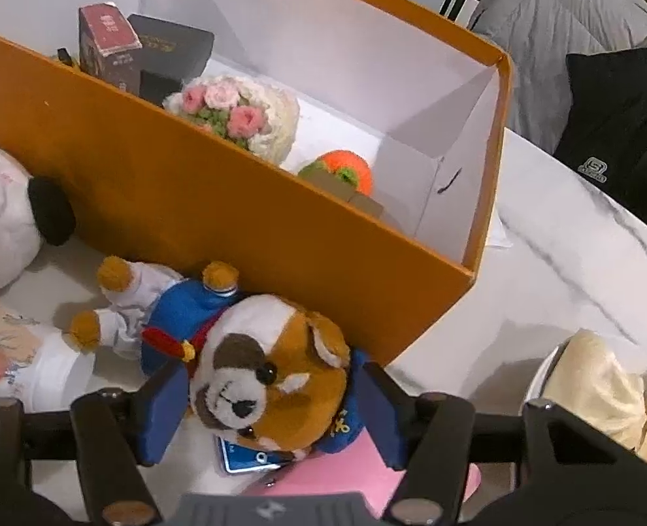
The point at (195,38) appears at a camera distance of 33 centimetres.
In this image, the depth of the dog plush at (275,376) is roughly 18 centimetres.
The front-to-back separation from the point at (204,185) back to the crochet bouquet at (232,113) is 5 centimetres.
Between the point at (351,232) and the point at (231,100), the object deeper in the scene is the point at (231,100).
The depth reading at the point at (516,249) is 36 centimetres.
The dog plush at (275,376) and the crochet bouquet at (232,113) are 13 centimetres apart.
